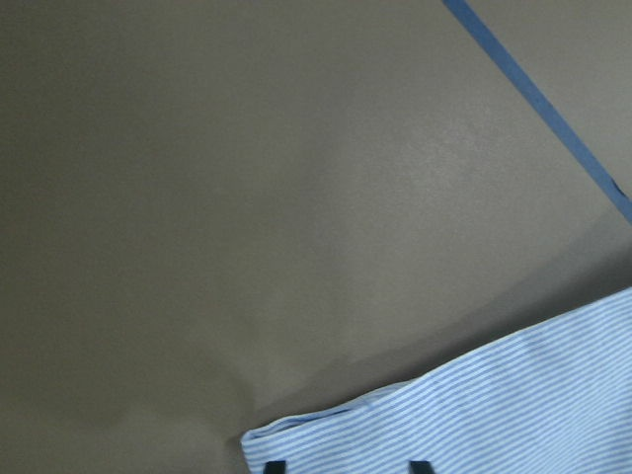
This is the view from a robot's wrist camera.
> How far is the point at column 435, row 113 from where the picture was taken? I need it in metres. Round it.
About 0.21 m from the camera.
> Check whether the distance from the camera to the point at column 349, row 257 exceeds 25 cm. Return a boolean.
false
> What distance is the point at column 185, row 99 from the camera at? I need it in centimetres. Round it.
17 cm from the camera.
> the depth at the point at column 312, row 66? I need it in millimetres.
The camera is 184 mm from the point at column 312, row 66.
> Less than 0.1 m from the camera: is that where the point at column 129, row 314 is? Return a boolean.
false
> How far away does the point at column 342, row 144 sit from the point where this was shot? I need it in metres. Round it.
It's roughly 0.19 m from the lens.
